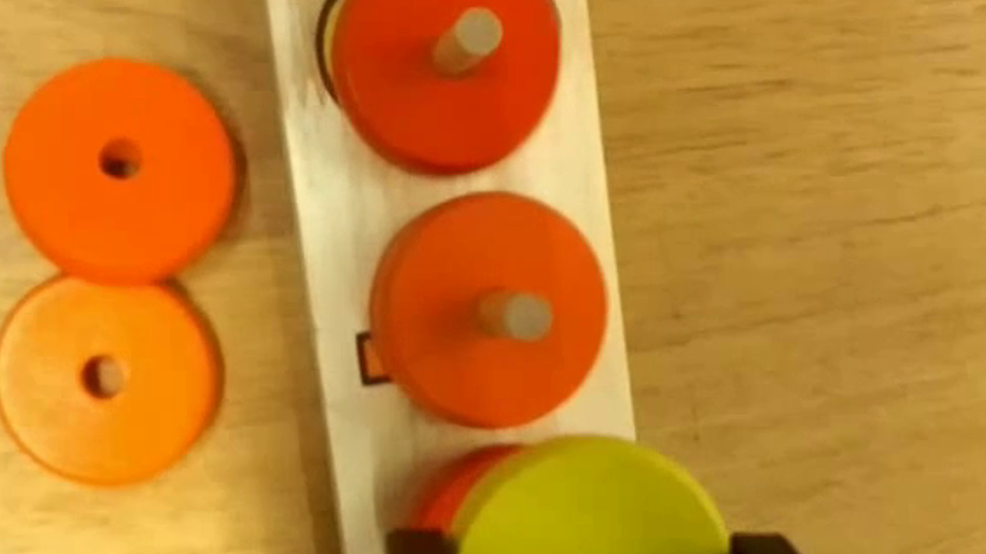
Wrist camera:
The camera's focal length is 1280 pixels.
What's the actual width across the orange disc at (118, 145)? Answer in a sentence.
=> The width across the orange disc at (118, 145) works out to 0.037 m.
